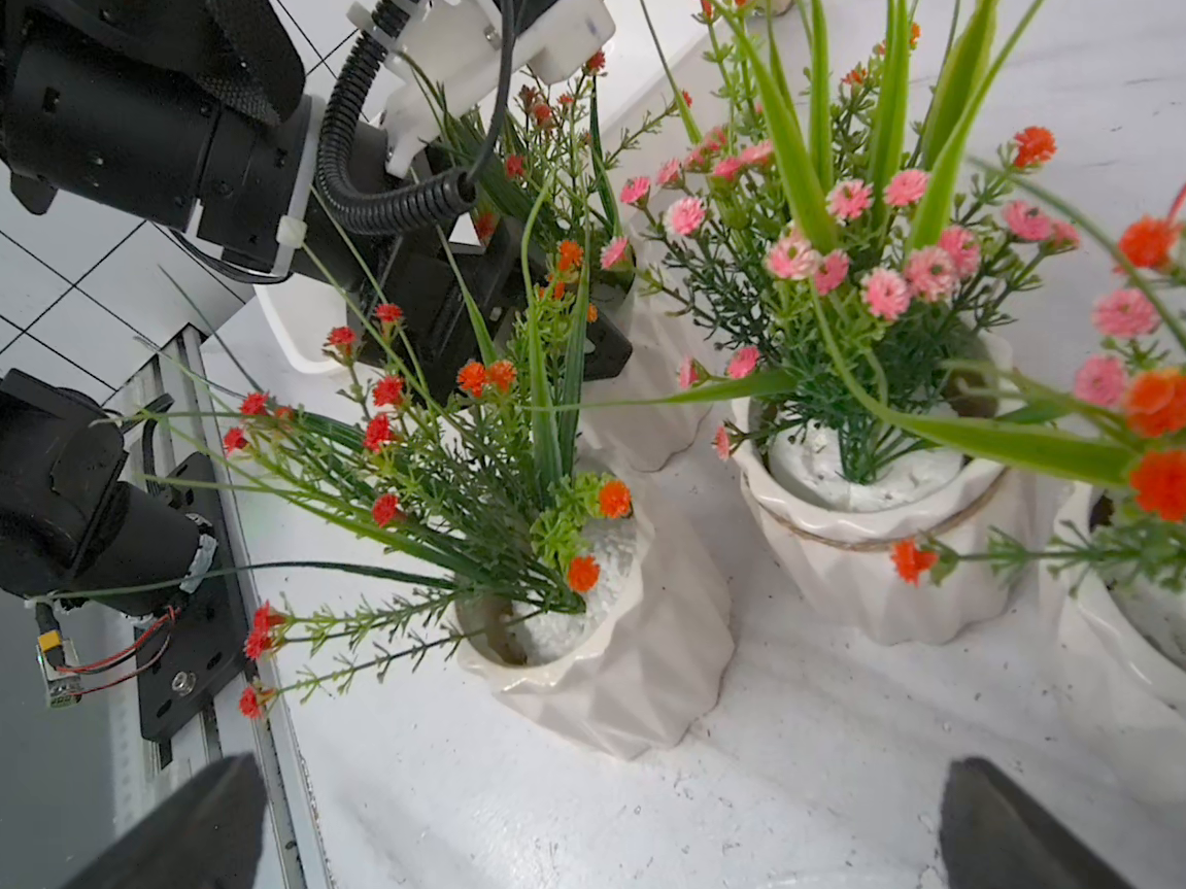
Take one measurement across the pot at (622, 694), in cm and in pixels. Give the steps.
Physical span ≈ 7.8 cm
Opposite edges: (539, 724), (708, 555)
Span in the image = √((708 - 539)² + (724 - 555)²) = 239 px
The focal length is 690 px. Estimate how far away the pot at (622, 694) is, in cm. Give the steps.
Depth = focal length · physical span / span in the image = 690 · 7.8 / 239 = 22.5 cm
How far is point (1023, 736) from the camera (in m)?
0.214
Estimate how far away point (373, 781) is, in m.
0.309
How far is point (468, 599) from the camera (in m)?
0.215
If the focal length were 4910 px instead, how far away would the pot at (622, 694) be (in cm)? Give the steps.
Depth = focal length · physical span / span in the image = 4910 · 7.8 / 239 = 160.2 cm
